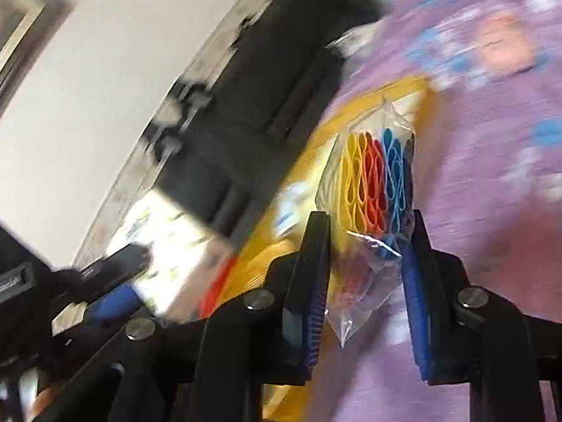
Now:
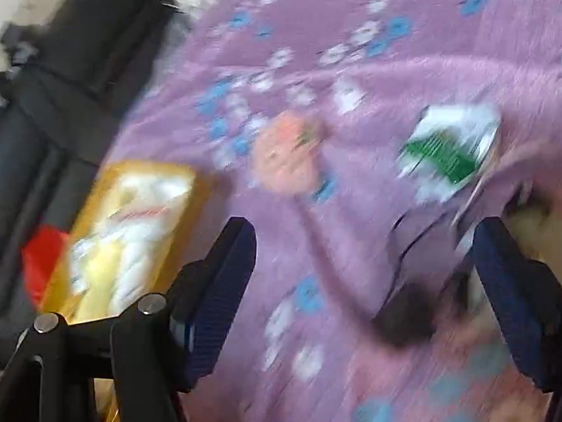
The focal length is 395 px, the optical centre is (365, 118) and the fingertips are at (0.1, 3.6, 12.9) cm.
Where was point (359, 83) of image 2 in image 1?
out of view
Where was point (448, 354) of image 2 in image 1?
out of view
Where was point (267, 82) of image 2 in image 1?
[471, 11]
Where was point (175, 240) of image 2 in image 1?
[416, 132]
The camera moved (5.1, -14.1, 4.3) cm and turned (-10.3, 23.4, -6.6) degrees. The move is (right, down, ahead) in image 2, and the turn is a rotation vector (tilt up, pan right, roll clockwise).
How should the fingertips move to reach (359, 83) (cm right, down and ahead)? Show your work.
Match in image 1: out of view, so can't triangulate
Depth ≈ 28.7 cm
Right of the camera = (x - centre x) * depth / focal length = (359 - 365) * 28.7 / 395 = -0.4 cm
Down from the camera = (y - centre y) * depth / focal length = (83 - 118) * 28.7 / 395 = -2.5 cm
Offset = (right, down, depth) - fingertips = (-0.4, -2.5, 28.7) - (0.1, 3.6, 12.9) = (-0.5, -6.1, 15.8) cm
Is that point where the fingertips would close? no
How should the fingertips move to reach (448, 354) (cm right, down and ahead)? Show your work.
Match in image 1: out of view, so can't triangulate
Depth ≈ 17.4 cm
Right of the camera ≈ 4.3 cm
Down from the camera ≈ 12.1 cm
Offset = (right, down, depth) - fingertips = (4.3, 12.1, 17.4) - (0.1, 3.6, 12.9) = (4.2, 8.5, 4.5) cm
Is that point where the fingertips would close? no
